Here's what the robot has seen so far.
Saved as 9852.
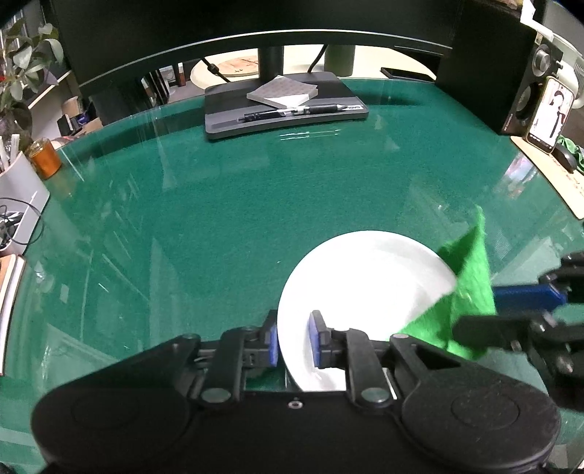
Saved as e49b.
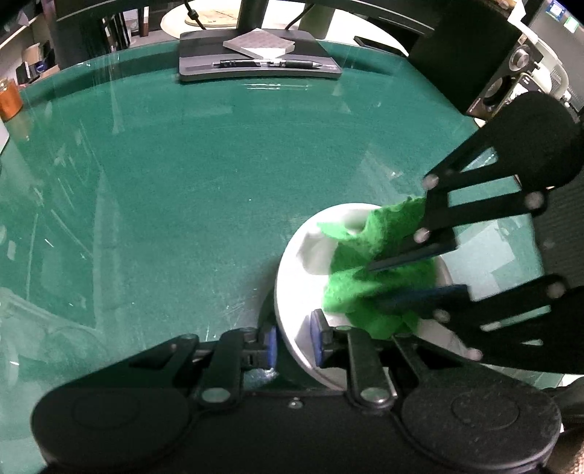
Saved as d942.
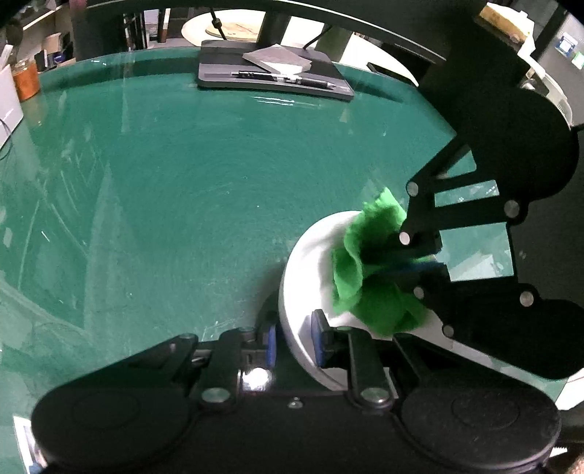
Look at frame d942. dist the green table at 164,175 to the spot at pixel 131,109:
12.9 cm
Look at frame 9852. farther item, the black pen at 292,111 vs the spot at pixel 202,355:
the black pen at 292,111
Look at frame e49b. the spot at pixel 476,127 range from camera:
41.4 cm
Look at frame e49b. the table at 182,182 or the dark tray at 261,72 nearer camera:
the table
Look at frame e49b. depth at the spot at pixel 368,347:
8.4 cm
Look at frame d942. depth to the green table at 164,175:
21.1 cm
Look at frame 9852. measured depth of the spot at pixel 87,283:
20.6 cm
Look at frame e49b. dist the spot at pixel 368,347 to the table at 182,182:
19.7 cm
